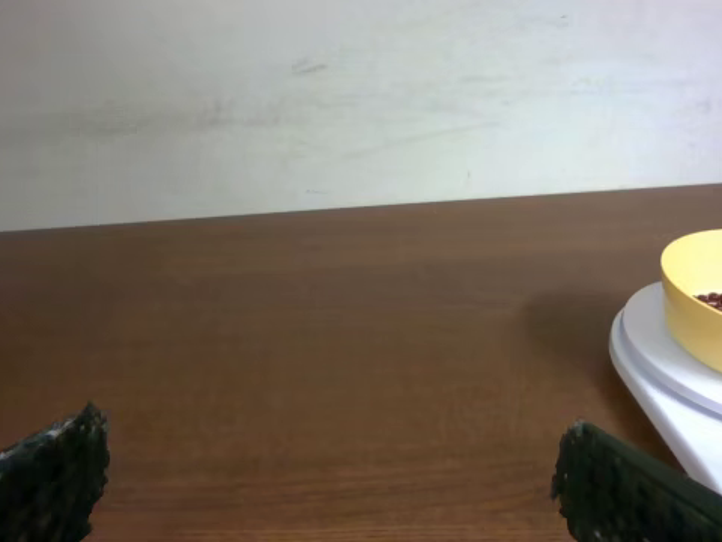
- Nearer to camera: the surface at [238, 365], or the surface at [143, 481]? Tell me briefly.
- The nearer one is the surface at [143, 481].
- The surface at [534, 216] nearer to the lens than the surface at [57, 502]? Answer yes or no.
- No.
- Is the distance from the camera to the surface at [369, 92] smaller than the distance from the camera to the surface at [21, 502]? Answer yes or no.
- No.
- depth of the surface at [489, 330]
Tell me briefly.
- The surface at [489, 330] sits about 39.3 cm away.
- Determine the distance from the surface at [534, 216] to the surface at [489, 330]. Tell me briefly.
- Somewhere around 23.1 cm.
